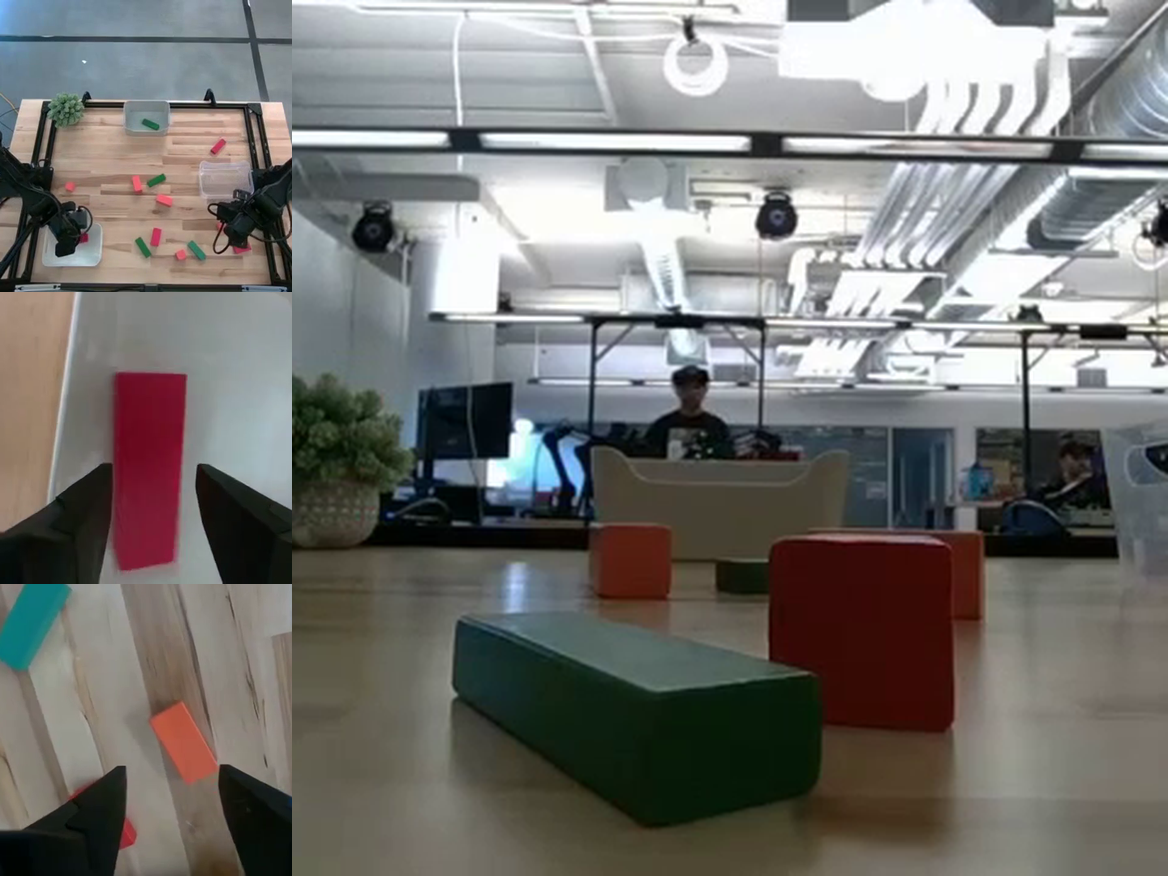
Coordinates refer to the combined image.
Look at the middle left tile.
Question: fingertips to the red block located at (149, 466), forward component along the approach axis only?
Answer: 1.1cm.

